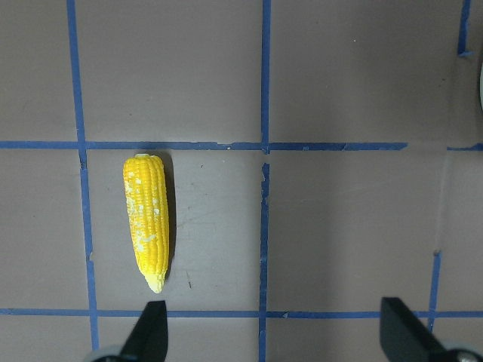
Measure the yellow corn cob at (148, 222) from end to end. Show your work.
True size ≈ 19.3 cm
Endpoints: (141, 153), (157, 293)
Size in the image = √((157 - 141)² + (293 - 153)²) = 141 px
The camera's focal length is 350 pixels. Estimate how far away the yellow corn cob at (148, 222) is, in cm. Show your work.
Depth = focal length × true size / size in the image = 350 × 19.3 / 141 = 47.9 cm
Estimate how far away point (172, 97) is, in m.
0.451
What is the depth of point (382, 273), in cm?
49.2
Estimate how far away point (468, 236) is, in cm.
48.1
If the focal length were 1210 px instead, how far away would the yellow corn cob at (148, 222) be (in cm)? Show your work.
Depth = focal length × true size / size in the image = 1210 × 19.3 / 141 = 165.6 cm
